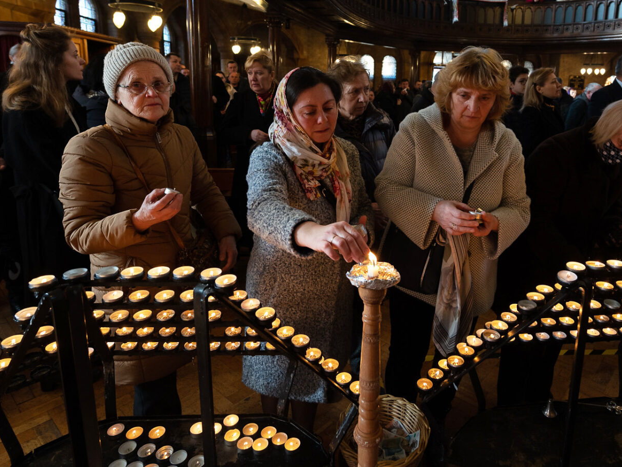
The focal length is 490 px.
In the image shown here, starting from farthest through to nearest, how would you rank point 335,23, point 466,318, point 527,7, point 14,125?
point 527,7, point 335,23, point 14,125, point 466,318

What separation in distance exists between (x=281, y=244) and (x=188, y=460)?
636 mm

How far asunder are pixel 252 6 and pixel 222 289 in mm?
12777

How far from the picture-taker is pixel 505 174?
6.16 feet

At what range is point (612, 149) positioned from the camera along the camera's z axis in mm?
1896

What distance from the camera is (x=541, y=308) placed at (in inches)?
47.5

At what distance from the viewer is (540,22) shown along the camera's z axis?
16579mm

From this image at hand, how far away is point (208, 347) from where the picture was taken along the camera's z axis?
1.10 m

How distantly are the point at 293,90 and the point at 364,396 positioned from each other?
1046 millimetres

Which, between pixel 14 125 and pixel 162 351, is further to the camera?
pixel 14 125

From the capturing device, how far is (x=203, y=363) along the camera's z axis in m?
1.12

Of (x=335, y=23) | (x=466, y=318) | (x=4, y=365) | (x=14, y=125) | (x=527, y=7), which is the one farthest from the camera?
(x=527, y=7)

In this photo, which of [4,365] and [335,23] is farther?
[335,23]

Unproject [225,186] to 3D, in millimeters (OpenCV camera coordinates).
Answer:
(-650, -369, 3923)

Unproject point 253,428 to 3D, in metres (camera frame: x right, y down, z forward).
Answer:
(-0.16, 0.58, 1.49)

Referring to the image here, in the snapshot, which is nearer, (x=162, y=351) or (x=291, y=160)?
(x=162, y=351)

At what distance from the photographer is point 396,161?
1.93 m

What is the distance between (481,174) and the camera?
1.85 meters

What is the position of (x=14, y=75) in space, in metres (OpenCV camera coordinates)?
(-1.41, -0.76, 2.57)

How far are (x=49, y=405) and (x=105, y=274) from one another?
81.2 inches

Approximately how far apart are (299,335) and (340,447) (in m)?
0.67

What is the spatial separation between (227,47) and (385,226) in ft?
43.9

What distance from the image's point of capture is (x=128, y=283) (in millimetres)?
1069
